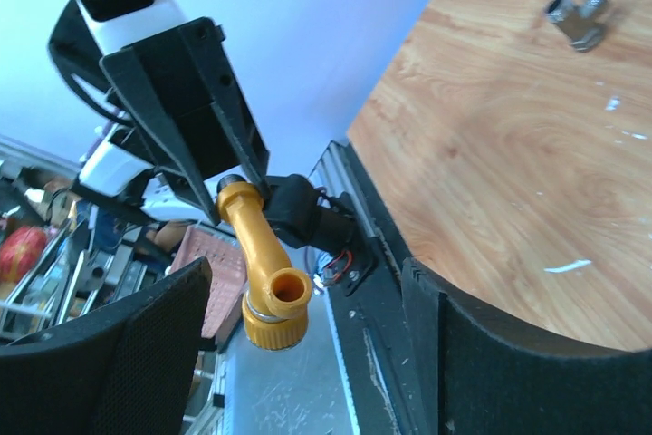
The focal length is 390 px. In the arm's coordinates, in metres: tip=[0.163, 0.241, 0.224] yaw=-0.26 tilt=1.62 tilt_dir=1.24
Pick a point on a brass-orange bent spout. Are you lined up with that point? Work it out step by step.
Brass-orange bent spout: at (274, 304)
Where the gripper would land if lowered straight down: (612, 390)
Error right in the picture ≈ -0.033 m
Error up in the picture ≈ 0.002 m
Picture right, in the arm's axes = (cos(yaw), sin(yaw)) = (cos(-0.26), sin(-0.26)) = (0.966, -0.257)
Picture up, in the arm's axes = (-sin(yaw), cos(yaw)) = (0.257, 0.966)
Move = error right · picture right + error up · picture up = -0.033 · (0.966, -0.257) + 0.002 · (0.257, 0.966) = (-0.031, 0.010) m
Target = tip + move = (0.163, 0.241) + (-0.031, 0.010) = (0.132, 0.251) m
Distance to move = √((-0.031)² + 0.010²) = 0.033 m
Lined up (within 0.02 m)? 0.033 ≥ 0.02, so no
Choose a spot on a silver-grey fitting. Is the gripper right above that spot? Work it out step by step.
Silver-grey fitting: at (584, 40)
Where the gripper would land if lowered straight down: (612, 390)
Error right in the picture ≈ 0.122 m, after correcting for the viewing angle (in raw pixels, the point is left of the landing spot)
Error up in the picture ≈ 0.260 m
Picture right, in the arm's axes = (cos(yaw), sin(yaw)) = (cos(-0.26), sin(-0.26)) = (0.966, -0.257)
Picture up, in the arm's axes = (-sin(yaw), cos(yaw)) = (0.257, 0.966)
Move = error right · picture right + error up · picture up = 0.122 · (0.966, -0.257) + 0.260 · (0.257, 0.966) = (0.185, 0.220) m
Target = tip + move = (0.163, 0.241) + (0.185, 0.220) = (0.348, 0.461) m
Distance to move = √(0.185² + 0.220²) = 0.287 m
Lined up (within 0.02 m)? 0.287 ≥ 0.02, so no
